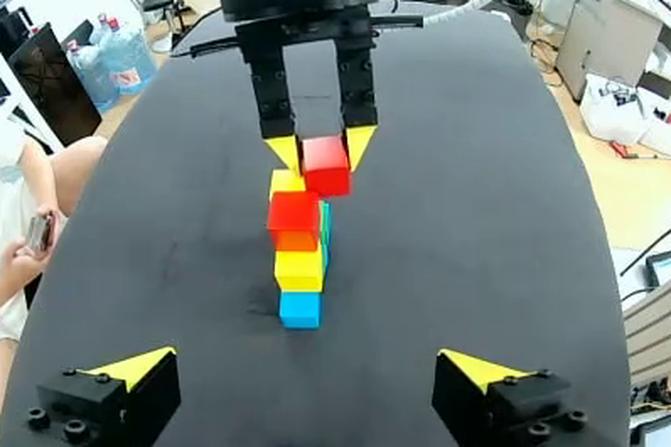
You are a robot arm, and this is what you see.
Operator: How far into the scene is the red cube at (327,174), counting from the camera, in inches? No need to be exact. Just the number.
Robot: 9
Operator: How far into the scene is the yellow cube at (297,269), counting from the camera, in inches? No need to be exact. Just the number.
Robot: 9
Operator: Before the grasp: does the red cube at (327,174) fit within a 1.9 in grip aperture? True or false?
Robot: true
